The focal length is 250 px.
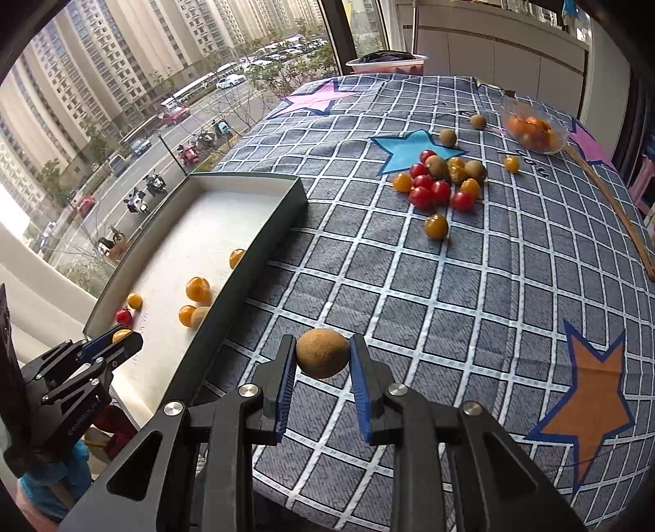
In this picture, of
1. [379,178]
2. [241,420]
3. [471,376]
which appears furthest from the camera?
[379,178]

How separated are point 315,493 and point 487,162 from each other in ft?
1.256

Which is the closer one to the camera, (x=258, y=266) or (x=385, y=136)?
(x=258, y=266)

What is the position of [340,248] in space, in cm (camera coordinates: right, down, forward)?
(1.8, -2.8, 22.6)

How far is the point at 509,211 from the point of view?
7.86 inches

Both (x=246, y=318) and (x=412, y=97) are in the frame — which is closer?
(x=246, y=318)

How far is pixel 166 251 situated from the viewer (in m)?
0.292

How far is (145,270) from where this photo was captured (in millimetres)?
284

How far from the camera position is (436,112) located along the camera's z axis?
319mm

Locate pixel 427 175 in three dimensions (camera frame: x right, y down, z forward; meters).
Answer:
(0.111, -0.108, 0.230)

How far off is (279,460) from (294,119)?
1.681ft

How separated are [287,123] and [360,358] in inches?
18.00

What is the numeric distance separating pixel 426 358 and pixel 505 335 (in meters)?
0.067

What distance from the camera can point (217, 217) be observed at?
29.6 centimetres

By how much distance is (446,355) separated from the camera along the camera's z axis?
0.515 feet

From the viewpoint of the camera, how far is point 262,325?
8.14 inches

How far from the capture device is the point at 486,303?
0.543ft
